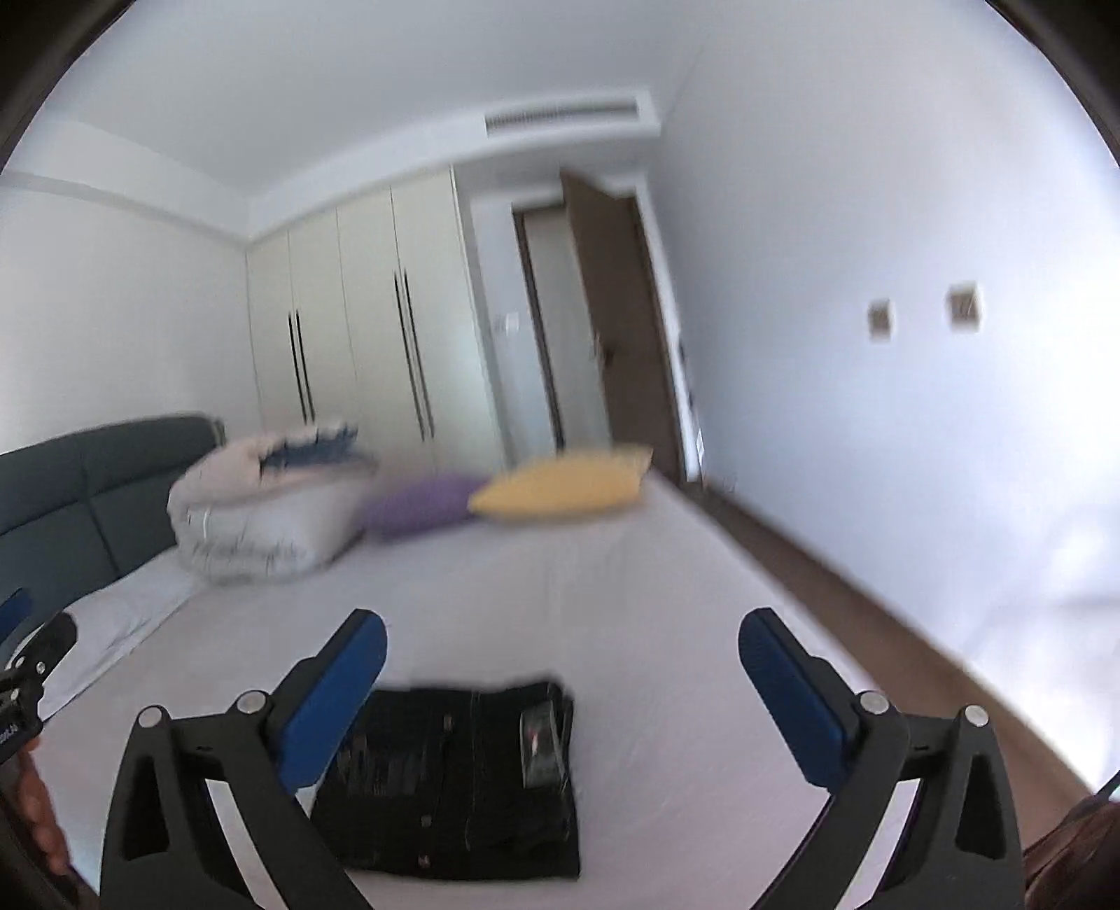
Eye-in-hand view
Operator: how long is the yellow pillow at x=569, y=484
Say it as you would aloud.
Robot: seventeen inches
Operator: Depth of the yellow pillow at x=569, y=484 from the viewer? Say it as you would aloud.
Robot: forty-two inches
